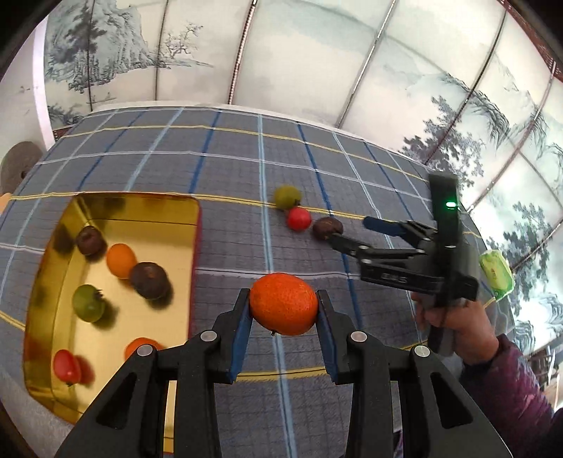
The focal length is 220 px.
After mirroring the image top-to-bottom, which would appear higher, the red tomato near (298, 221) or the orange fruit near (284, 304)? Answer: the orange fruit
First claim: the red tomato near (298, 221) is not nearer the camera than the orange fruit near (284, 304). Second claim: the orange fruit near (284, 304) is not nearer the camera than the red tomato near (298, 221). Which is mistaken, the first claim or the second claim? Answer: the second claim
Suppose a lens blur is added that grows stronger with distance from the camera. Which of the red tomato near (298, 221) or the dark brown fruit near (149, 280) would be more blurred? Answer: the red tomato
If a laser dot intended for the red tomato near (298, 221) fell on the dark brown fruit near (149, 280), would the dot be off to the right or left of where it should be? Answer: left
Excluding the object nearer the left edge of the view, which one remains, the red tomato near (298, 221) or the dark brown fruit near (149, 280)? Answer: the red tomato
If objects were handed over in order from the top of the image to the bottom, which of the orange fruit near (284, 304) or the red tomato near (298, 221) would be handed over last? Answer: the orange fruit
